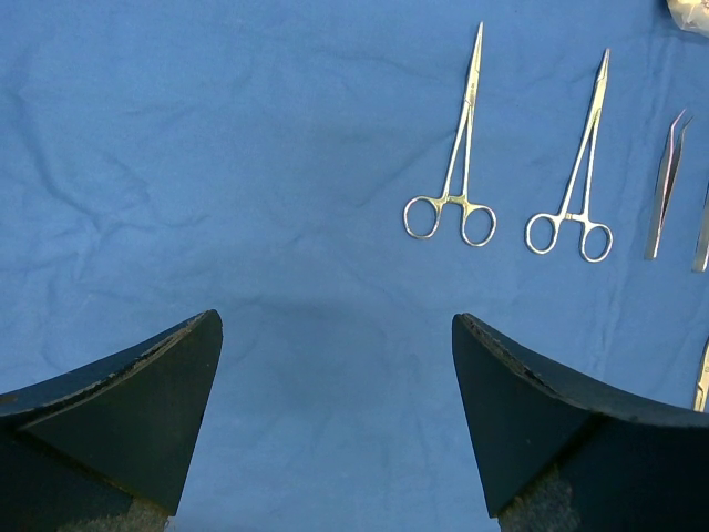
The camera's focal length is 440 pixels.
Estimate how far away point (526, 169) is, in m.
0.326
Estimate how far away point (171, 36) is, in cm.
27.3
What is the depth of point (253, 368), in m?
0.305
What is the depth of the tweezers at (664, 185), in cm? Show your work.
Actual size ≈ 12.1 cm
Edge pixels: (646, 258), (683, 110)
Size in the image = √((683 − 646)² + (258 − 110)²) = 153 px
Depth = focal length × actual size ÷ size in the image = 440 × 12.1 ÷ 153 = 34.8 cm
